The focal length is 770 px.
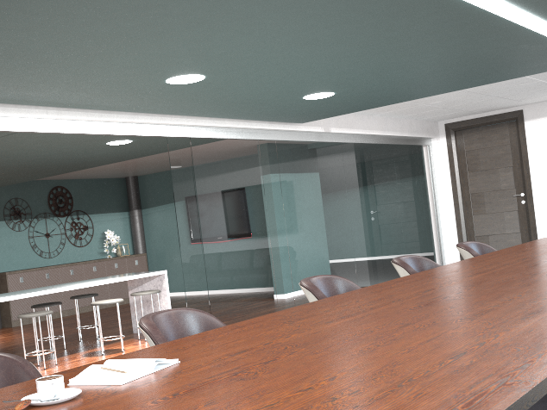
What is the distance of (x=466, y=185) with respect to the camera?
1043cm

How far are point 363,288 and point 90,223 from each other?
32.7 feet

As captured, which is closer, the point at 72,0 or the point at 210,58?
the point at 72,0

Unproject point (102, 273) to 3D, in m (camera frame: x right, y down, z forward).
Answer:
(-2.85, 1.14, 12.58)

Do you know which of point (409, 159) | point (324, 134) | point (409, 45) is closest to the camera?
point (409, 45)

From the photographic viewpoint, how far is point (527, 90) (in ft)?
27.9

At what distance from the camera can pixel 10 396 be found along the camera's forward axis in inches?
75.9

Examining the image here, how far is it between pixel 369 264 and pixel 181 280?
17.7ft

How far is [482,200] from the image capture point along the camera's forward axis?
10.3 m

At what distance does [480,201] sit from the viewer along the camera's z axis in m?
10.3

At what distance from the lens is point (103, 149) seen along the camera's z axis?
776cm

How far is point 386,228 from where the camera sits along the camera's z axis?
9180mm

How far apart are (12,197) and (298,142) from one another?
19.4 feet

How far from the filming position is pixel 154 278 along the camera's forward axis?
335 inches

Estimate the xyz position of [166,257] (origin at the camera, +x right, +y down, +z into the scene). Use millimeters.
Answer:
(-1920, 949, 13559)

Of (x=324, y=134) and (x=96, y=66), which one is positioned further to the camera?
(x=324, y=134)

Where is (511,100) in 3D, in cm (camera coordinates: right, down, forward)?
(279, -123, 923)

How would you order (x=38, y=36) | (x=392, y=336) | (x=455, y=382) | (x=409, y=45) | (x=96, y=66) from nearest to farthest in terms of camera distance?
(x=455, y=382) < (x=392, y=336) < (x=38, y=36) < (x=96, y=66) < (x=409, y=45)

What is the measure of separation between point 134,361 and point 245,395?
558mm

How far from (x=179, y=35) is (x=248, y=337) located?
69.9 inches

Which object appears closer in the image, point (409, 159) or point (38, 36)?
point (38, 36)

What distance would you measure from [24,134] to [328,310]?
3983 millimetres

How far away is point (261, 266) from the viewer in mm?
7066
